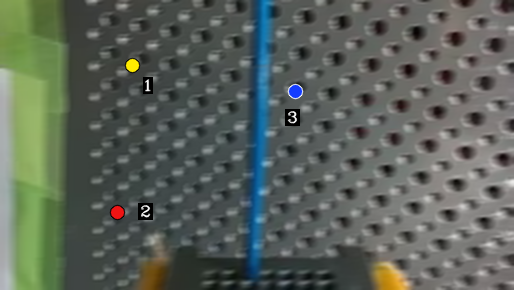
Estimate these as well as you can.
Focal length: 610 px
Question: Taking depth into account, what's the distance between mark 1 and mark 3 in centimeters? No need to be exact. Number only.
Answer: 10

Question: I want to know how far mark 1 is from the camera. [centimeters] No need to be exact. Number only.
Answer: 38

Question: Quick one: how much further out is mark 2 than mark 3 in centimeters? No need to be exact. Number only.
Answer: 6

